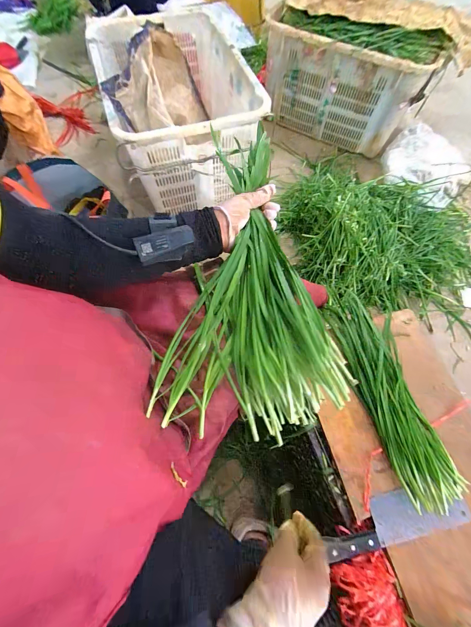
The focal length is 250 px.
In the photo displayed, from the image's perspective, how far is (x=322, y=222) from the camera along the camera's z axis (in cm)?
85.9

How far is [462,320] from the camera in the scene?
2.908 feet

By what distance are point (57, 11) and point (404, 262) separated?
8.155 feet

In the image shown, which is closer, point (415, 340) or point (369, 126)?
point (415, 340)

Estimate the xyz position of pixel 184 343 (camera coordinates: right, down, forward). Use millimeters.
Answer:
(-71, 41, 340)

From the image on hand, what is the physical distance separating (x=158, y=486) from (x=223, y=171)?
851mm

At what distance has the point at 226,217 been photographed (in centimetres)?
34.4

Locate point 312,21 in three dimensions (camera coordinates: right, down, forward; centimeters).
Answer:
(26.7, -101.7, 84.8)

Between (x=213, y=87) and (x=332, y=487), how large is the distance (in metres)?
1.35

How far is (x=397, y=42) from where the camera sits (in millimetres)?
823

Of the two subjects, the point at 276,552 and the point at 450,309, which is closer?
the point at 276,552

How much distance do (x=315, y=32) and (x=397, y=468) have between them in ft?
4.31

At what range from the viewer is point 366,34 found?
0.81 meters

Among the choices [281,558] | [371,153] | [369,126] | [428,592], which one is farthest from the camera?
[371,153]

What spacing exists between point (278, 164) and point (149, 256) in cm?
103.6

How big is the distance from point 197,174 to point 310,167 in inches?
21.03

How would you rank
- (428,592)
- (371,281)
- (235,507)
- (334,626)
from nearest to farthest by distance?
1. (428,592)
2. (334,626)
3. (235,507)
4. (371,281)

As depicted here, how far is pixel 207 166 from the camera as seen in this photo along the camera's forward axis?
2.567 feet

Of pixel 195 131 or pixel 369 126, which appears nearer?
pixel 195 131

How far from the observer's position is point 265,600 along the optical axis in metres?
0.24

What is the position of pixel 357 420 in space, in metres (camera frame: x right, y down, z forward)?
(0.240, 0.213, 0.493)

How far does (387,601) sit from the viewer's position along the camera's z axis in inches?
15.49

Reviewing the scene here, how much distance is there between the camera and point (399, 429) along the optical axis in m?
0.46
